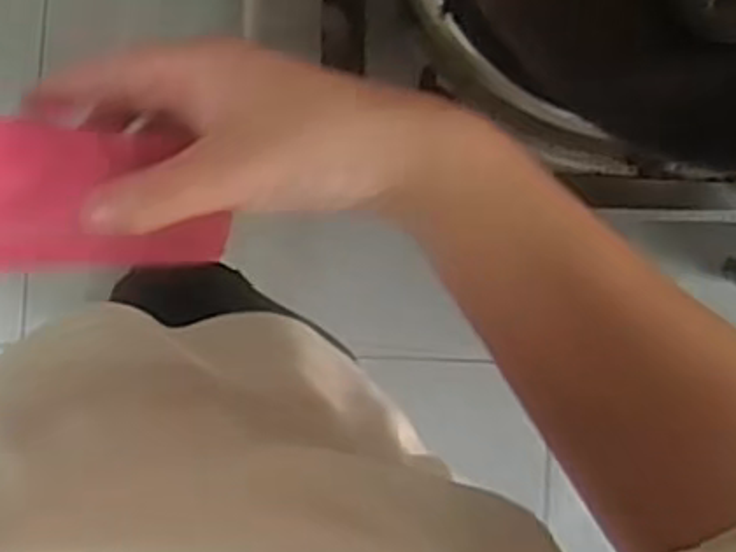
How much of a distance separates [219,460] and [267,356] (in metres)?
0.14

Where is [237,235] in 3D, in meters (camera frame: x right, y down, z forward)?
(-0.199, -0.062, 1.473)

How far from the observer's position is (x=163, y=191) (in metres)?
0.36

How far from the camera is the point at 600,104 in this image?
2.468 feet

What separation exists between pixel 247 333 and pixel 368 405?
0.08 metres

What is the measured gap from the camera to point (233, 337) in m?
0.54

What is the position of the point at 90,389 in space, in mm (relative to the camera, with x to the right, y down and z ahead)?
(-128, 51, 450)

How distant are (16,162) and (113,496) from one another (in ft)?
0.41

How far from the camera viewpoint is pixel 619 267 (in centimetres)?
38.8

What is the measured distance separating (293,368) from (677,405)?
0.20 metres

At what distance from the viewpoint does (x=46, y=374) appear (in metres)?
0.48

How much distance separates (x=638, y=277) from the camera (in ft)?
1.27

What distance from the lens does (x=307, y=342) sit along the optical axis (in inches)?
22.46

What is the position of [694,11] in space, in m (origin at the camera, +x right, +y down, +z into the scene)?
(0.240, -0.197, 0.738)

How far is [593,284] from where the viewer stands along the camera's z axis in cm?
38.8

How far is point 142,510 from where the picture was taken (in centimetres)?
33.9

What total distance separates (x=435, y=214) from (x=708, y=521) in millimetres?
147
